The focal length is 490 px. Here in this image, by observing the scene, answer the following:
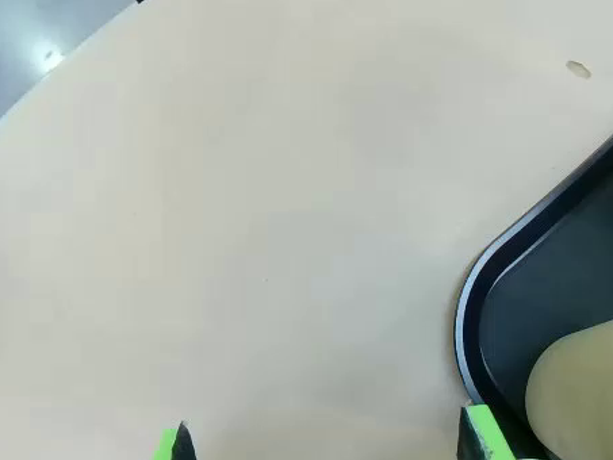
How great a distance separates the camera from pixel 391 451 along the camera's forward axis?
0.733ft

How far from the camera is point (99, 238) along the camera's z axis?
0.279m

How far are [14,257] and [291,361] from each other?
199 millimetres

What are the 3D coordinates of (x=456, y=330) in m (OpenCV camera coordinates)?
(0.074, 0.049, 0.231)

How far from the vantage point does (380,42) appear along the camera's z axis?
282mm

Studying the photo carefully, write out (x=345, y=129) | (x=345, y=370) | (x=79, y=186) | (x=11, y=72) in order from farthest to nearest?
(x=11, y=72) > (x=79, y=186) > (x=345, y=129) > (x=345, y=370)

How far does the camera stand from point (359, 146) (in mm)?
266

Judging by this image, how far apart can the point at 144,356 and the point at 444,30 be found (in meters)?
0.260

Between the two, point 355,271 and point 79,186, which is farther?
point 79,186

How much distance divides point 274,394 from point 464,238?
127 mm

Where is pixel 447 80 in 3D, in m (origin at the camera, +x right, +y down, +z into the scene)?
(0.080, -0.088, 0.268)

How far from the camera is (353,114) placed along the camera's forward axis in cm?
27.2

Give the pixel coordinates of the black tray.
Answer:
(475,296)

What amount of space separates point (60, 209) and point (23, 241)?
0.116 feet

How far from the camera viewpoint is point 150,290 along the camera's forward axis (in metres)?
0.265

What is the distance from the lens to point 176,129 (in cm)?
28.8

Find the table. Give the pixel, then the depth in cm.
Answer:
(238, 202), 26.9 cm

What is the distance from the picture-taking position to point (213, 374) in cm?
24.7

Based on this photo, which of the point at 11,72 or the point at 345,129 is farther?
the point at 11,72
